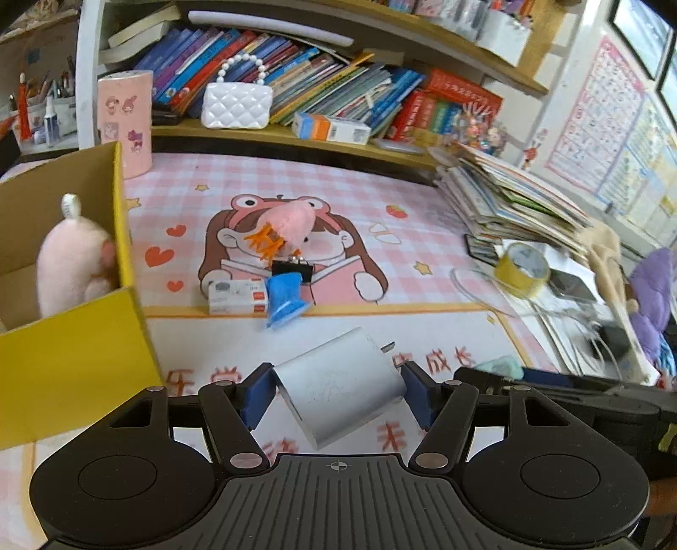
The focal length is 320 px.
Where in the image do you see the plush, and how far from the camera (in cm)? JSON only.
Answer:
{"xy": [72, 267], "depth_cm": 15.2}

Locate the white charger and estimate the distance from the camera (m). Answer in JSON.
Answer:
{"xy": [339, 387], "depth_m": 0.124}

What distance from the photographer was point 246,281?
0.920 feet

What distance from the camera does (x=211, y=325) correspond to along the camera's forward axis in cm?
25.5

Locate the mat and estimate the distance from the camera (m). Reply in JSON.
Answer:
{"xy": [423, 275], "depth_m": 0.389}

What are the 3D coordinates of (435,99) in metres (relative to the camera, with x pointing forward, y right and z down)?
(0.618, 0.221, -0.449)

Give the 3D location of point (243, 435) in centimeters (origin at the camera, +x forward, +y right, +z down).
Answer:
(6.9, -2.4, 3.5)

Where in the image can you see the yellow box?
[72, 368]

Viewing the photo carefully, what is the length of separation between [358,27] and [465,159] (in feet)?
1.17

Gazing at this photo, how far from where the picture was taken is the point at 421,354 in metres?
0.29

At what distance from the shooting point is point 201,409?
0.269 ft

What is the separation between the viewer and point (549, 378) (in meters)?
0.20

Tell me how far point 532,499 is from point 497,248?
1.663ft

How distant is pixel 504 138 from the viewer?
633mm

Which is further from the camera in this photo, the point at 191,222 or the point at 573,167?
the point at 573,167

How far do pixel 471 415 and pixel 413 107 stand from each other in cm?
66.2

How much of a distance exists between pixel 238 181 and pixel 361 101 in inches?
12.47

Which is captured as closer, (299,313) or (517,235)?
(299,313)

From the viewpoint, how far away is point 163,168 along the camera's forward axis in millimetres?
417

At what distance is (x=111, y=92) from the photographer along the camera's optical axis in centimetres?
27.3

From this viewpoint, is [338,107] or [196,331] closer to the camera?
[196,331]
